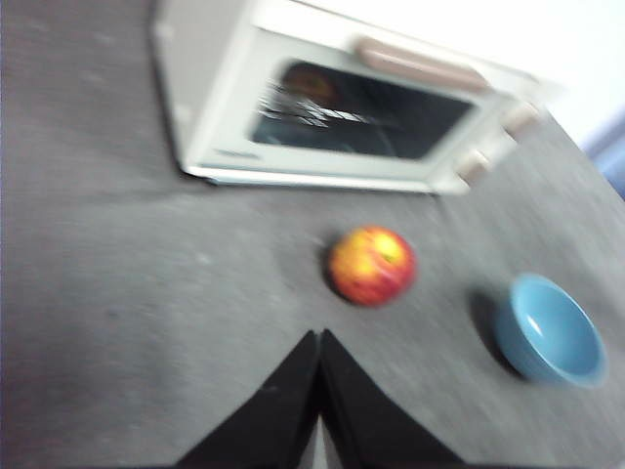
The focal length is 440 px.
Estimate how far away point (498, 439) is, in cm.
41.4
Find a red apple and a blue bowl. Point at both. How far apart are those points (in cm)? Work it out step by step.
Red apple: at (371, 266), depth ≈ 39.0 cm
Blue bowl: at (548, 331), depth ≈ 51.6 cm
Gap in the image plane ≈ 23.5 cm
Depth gap = 51.6 − 39.0 = 12.6 cm
Total distance = √(gap in the image plane² + depth gap²) = √(23.5² + 12.6²) = 26.7 cm
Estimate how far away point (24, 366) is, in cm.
27.5
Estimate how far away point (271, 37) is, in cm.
30.6
